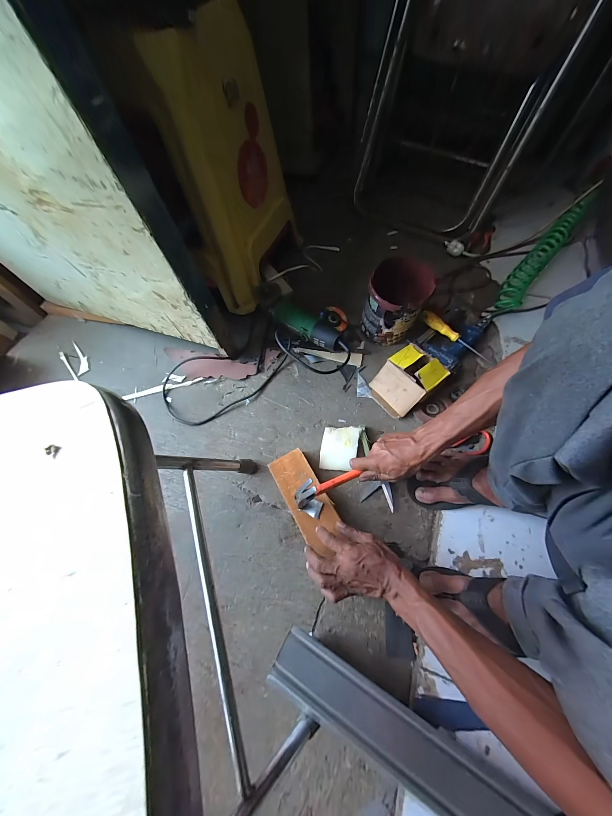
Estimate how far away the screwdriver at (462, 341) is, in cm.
69.2
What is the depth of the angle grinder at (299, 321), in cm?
71.7
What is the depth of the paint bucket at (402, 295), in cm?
66.5
